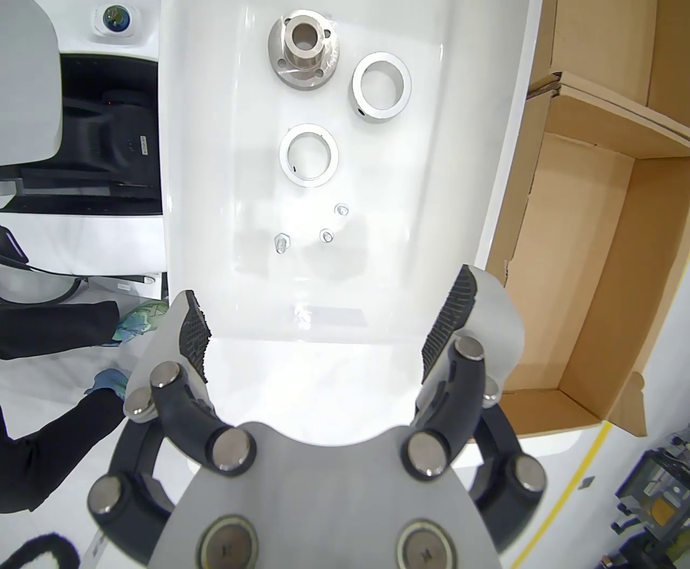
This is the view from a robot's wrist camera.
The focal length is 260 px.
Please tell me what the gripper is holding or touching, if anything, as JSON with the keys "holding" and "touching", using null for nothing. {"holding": null, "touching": null}
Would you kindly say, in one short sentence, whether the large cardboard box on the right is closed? No, the cardboard box on the right is open.
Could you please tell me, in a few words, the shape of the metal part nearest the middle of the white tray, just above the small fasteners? A round, open ring
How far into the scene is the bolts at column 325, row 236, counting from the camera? 245 mm.
